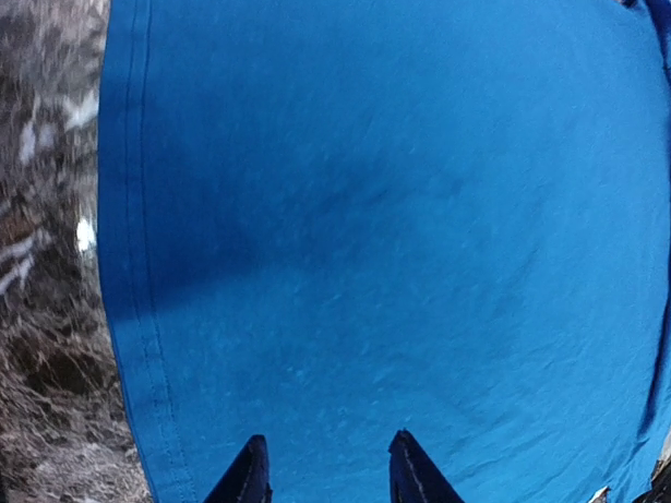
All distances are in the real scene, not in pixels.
1. Length of the straight line joining pixel [172, 440] and pixel [255, 429]? No need to be exact.
Looks like 38 millimetres.
2. How far away from the viewer does pixel [347, 243] sit? No need to be exact.
About 155 millimetres.
3. Which of these two is further from the camera: pixel [76, 455], pixel [611, 393]?
Pixel [611, 393] is further.
4. Find the real distance, not the image one, between pixel [611, 393] and pixel [76, 455]. No need to be exact.
They're about 368 millimetres apart.
